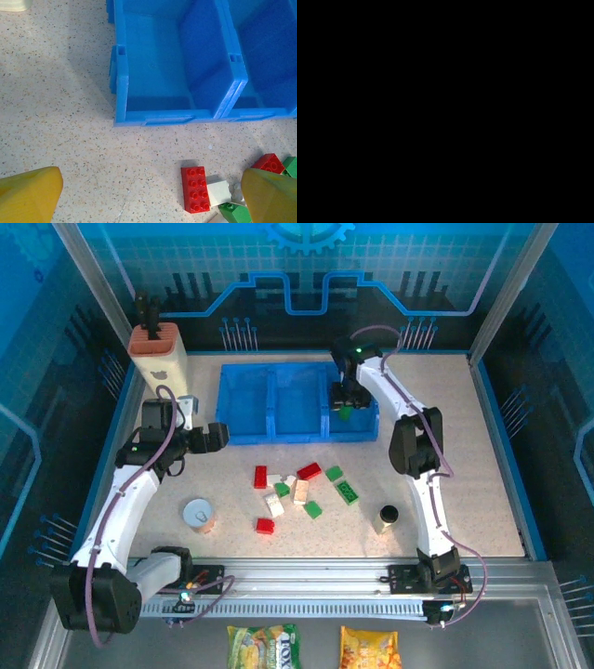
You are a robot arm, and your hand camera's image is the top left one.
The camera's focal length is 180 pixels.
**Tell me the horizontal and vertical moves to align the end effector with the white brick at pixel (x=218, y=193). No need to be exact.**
10 cm right and 17 cm down to line up with the white brick at pixel (x=218, y=193).

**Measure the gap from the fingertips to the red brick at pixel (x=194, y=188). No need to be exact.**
Roughly 20 cm.

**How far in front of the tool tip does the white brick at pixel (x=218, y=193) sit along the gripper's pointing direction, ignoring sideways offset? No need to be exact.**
12 cm more.

